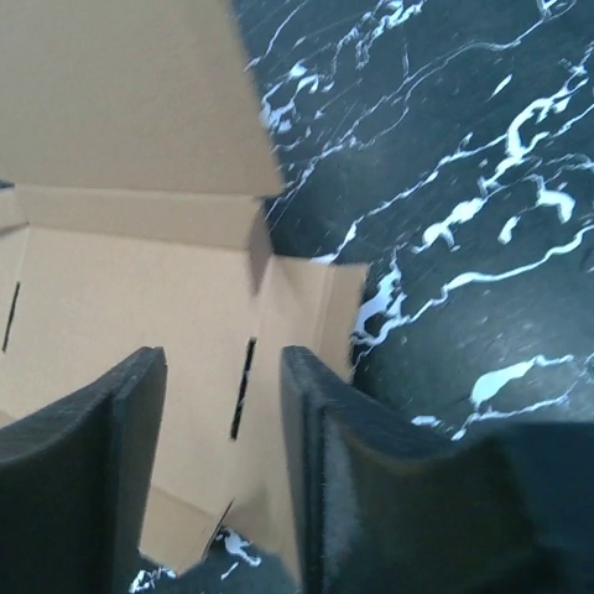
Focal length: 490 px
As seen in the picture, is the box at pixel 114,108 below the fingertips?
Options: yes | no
no
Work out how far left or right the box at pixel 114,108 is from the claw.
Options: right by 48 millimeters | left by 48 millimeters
left by 48 millimeters
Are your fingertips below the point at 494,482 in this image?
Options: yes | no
no
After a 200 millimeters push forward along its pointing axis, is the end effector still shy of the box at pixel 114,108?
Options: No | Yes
No
